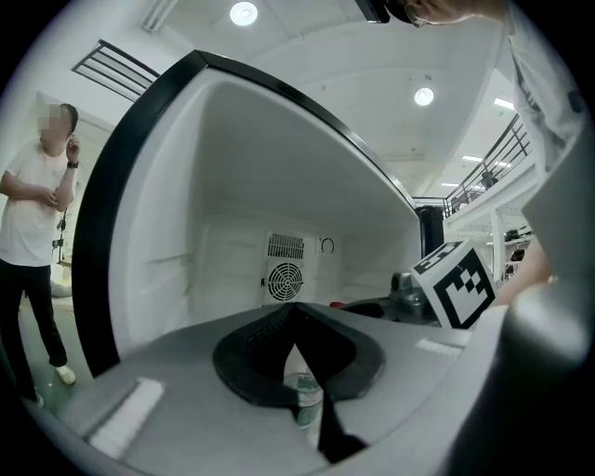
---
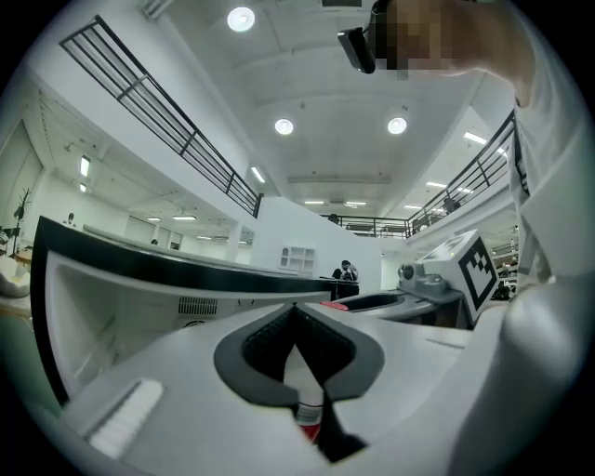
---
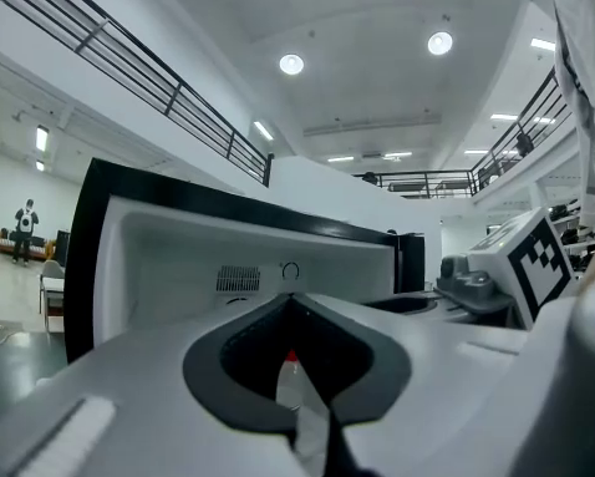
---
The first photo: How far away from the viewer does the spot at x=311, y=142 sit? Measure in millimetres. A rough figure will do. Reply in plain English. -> Looking through the camera, the spot at x=311, y=142 is about 102 mm away.
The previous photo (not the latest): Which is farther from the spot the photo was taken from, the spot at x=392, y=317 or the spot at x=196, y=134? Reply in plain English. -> From the camera's viewpoint, the farther of the spot at x=392, y=317 and the spot at x=196, y=134 is the spot at x=196, y=134.
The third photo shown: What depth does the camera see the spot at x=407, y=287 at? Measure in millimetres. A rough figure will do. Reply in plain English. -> Along the camera's viewing axis, the spot at x=407, y=287 is 313 mm out.
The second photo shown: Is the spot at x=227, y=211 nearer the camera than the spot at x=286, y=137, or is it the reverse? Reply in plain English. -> Between the spot at x=227, y=211 and the spot at x=286, y=137, the one closer to the camera is the spot at x=227, y=211.
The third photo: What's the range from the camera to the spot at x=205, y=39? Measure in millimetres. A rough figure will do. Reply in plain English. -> The depth at the spot at x=205, y=39 is 2129 mm.
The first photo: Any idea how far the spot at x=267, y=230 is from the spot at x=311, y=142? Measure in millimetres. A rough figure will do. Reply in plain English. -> The distance from the spot at x=267, y=230 to the spot at x=311, y=142 is 204 mm.
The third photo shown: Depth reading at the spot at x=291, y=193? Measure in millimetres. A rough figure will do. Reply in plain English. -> The z-distance from the camera to the spot at x=291, y=193 is 4559 mm.
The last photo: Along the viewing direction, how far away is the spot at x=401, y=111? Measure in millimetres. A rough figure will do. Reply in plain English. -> The spot at x=401, y=111 appears at a camera distance of 4977 mm.
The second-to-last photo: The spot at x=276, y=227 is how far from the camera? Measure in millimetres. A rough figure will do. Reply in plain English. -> The photo places the spot at x=276, y=227 at a depth of 4522 mm.
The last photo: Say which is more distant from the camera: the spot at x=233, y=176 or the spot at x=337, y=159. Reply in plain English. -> Comparing the spot at x=337, y=159 and the spot at x=233, y=176, the more distant object is the spot at x=337, y=159.
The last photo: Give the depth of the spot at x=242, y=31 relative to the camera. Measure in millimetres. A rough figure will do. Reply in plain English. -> The range from the camera to the spot at x=242, y=31 is 2664 mm.
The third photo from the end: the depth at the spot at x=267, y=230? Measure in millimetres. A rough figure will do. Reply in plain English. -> The estimated depth of the spot at x=267, y=230 from the camera is 283 mm.
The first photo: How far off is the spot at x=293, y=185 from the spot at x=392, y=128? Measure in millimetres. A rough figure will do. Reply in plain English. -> Measured point to point, the spot at x=392, y=128 and the spot at x=293, y=185 are 6566 mm apart.
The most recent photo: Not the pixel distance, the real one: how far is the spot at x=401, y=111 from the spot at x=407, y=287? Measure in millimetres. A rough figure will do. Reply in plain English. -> The vector from the spot at x=401, y=111 to the spot at x=407, y=287 has a length of 7166 mm.
